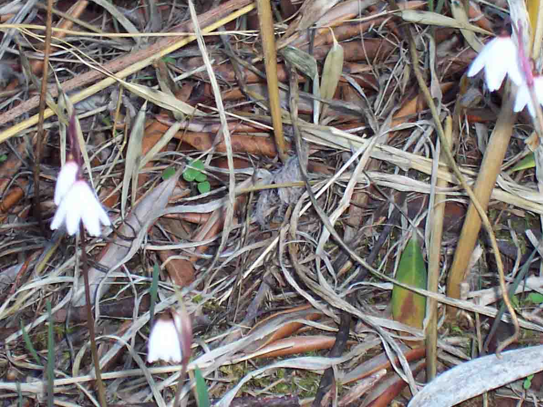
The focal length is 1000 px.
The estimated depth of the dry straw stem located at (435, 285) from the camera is twenty-six centimetres.
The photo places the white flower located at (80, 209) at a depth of twenty centimetres.
